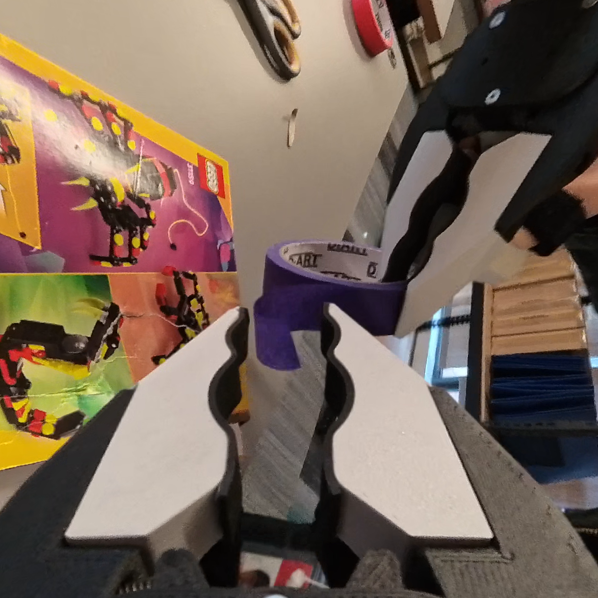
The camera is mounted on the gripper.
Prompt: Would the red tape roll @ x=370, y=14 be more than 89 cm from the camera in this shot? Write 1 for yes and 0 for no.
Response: 0

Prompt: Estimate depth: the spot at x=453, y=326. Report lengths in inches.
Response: approx. 103.7 in

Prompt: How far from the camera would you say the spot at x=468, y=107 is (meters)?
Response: approx. 0.202 m

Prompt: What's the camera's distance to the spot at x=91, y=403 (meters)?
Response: approx. 0.149 m

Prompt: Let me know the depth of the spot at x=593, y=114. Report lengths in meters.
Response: approx. 0.163 m

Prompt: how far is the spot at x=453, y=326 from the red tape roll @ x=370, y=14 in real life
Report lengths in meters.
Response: approx. 2.285 m

